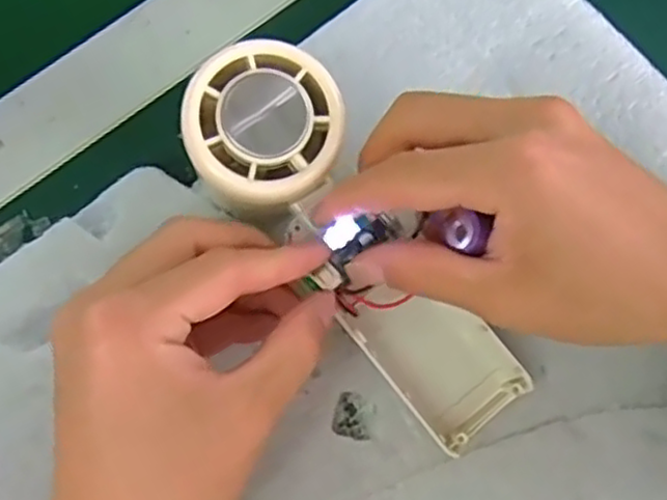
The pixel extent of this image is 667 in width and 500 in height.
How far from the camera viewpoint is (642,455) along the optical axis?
27.6cm

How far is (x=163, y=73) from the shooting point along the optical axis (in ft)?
1.071

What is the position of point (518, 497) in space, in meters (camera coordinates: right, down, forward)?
(0.069, 0.093, 0.271)

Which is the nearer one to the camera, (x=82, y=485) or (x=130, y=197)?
(x=82, y=485)

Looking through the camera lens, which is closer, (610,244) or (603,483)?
(610,244)

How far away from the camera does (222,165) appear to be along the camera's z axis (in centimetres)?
24.8

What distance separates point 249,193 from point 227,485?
0.311 ft

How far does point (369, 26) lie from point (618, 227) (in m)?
0.154

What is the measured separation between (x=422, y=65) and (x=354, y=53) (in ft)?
0.099

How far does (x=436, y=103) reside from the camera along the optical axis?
238mm

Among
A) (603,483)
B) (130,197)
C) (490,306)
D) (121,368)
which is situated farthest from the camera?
(130,197)

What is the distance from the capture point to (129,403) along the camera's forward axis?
21.0 cm

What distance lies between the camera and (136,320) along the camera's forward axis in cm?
21.3

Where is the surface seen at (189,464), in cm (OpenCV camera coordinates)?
(-4.2, 6.3, 21.3)

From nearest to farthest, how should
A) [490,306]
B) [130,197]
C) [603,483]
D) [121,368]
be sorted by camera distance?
1. [121,368]
2. [490,306]
3. [603,483]
4. [130,197]

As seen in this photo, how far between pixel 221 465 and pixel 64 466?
47mm

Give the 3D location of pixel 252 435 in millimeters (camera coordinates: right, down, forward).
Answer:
(-25, 57, 223)

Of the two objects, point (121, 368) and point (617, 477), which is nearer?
point (121, 368)

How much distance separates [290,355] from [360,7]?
16.5 cm

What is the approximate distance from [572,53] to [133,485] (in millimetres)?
244

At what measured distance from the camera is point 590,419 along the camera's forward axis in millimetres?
280

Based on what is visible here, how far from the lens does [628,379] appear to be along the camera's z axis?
284 millimetres

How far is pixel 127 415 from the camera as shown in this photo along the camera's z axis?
0.690ft
